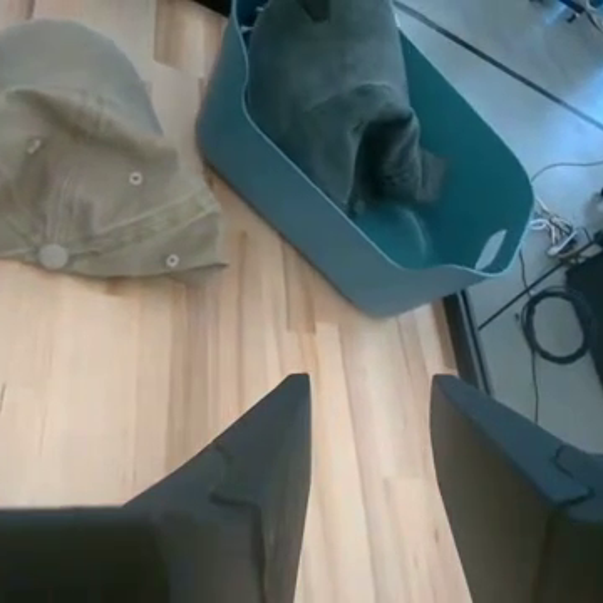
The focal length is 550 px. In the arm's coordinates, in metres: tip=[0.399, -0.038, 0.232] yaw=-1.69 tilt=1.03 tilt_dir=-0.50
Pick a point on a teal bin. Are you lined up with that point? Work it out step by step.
Teal bin: at (453, 242)
Going straight down, the gripper lands at: (98, 546)
Gap right in the image ≈ 0.256 m
Gap up in the image ≈ 0.284 m
Image right, in the arm's axes = (cos(yaw), sin(yaw)) = (cos(-1.69), sin(-1.69)) = (-0.119, -0.993)
Image up, in the arm's axes = (-sin(yaw), cos(yaw)) = (0.993, -0.119)
Move = gap right · image right + gap up · image up = 0.256 · (-0.119, -0.993) + 0.284 · (0.993, -0.119) = (0.252, -0.288) m
Target = tip + move = (0.399, -0.038) + (0.252, -0.288) = (0.651, -0.326) m
Distance to move = √(0.252² + (-0.288)²) = 0.383 m
Lined up (within 0.02 m)? 0.383 ≥ 0.02, so no
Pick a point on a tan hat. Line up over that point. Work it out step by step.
Tan hat: at (51, 185)
Going straight down, the gripper lands at: (98, 546)
Gap right in the image ≈ -0.077 m
Gap up in the image ≈ 0.184 m
Image right, in the arm's axes = (cos(yaw), sin(yaw)) = (cos(-1.69), sin(-1.69)) = (-0.119, -0.993)
Image up, in the arm's axes = (-sin(yaw), cos(yaw)) = (0.993, -0.119)
Move = gap right · image right + gap up · image up = -0.077 · (-0.119, -0.993) + 0.184 · (0.993, -0.119) = (0.192, 0.055) m
Target = tip + move = (0.399, -0.038) + (0.192, 0.055) = (0.591, 0.017) m
Distance to move = √(0.192² + 0.055²) = 0.200 m
Lined up before moving (within 0.02 m)? 0.200 ≥ 0.02, so no
